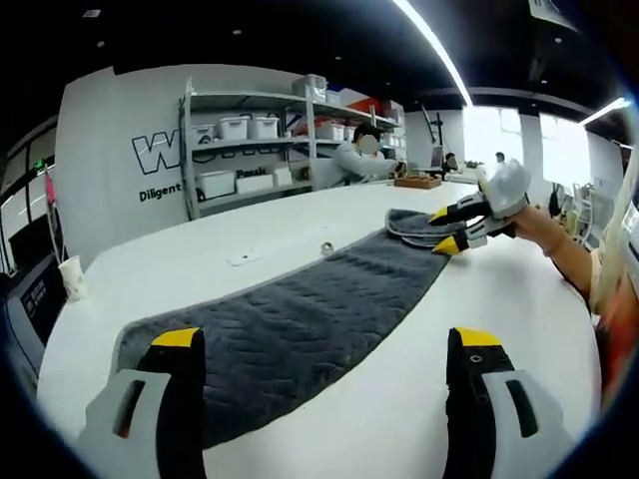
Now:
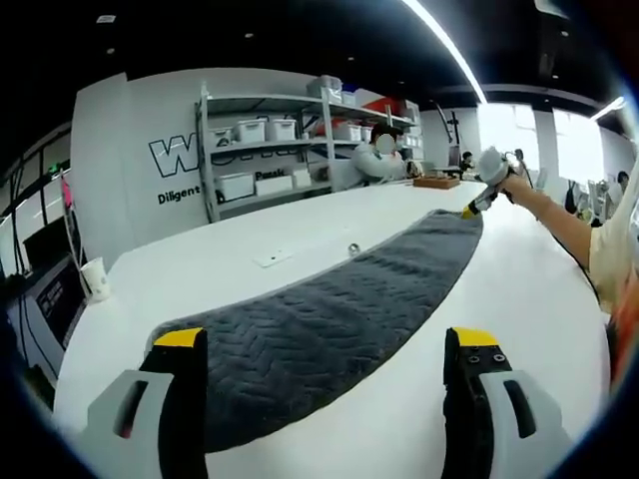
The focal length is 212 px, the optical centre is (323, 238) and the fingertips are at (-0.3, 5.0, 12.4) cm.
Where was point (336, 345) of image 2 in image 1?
[301, 349]
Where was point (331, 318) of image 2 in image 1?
[298, 320]
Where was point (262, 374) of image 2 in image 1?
[222, 379]
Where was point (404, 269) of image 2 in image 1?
[378, 269]
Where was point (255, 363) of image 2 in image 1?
[216, 367]
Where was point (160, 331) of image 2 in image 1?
[130, 330]
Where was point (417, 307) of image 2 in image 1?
[390, 310]
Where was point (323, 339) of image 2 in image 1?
[288, 343]
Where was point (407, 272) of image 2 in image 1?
[381, 273]
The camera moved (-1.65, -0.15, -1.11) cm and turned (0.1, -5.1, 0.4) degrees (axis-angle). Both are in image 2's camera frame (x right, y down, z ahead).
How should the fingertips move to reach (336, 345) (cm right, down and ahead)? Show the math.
Match in image 1: (301, 349)
Lens distortion: too large to triangulate
Estimated depth ≈ 17.7 cm
Right of the camera ≈ 1.2 cm
Down from the camera ≈ 9.8 cm
Offset = (right, down, depth) − fingertips = (1.2, 9.8, 17.7) − (-0.3, 5.0, 12.4) = (1.5, 4.8, 5.3) cm
If I closed now, would that point be between the fingertips? no
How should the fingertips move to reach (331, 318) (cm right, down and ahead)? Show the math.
Match in image 1: (298, 320)
Lens distortion: too large to triangulate
Estimated depth ≈ 21.8 cm
Right of the camera ≈ 0.9 cm
Down from the camera ≈ 8.7 cm
Offset = (right, down, depth) − fingertips = (0.9, 8.7, 21.8) − (-0.3, 5.0, 12.4) = (1.2, 3.7, 9.4) cm
If I closed now, would that point be between the fingertips? no
